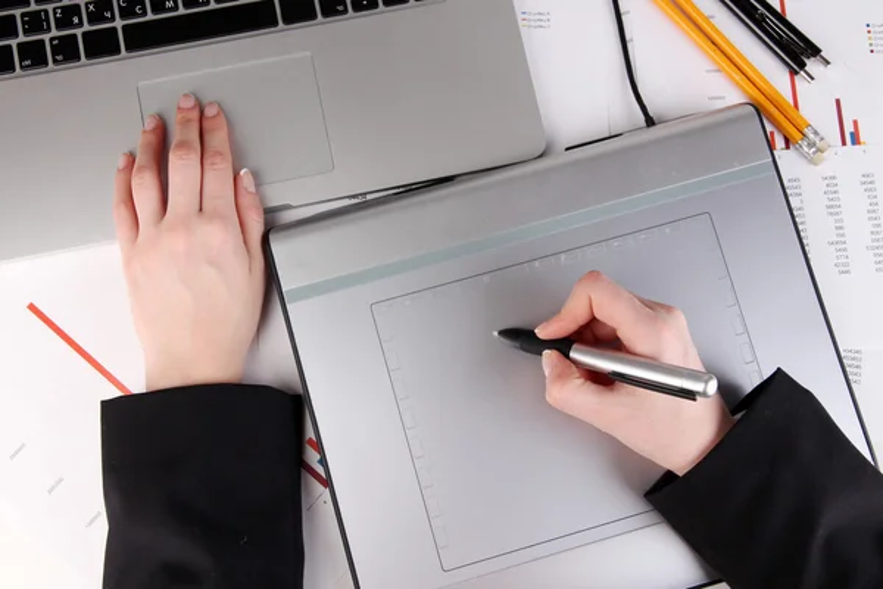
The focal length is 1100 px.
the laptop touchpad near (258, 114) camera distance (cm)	69
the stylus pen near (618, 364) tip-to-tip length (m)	0.12
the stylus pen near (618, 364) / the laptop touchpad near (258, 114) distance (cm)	28
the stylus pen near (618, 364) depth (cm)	60
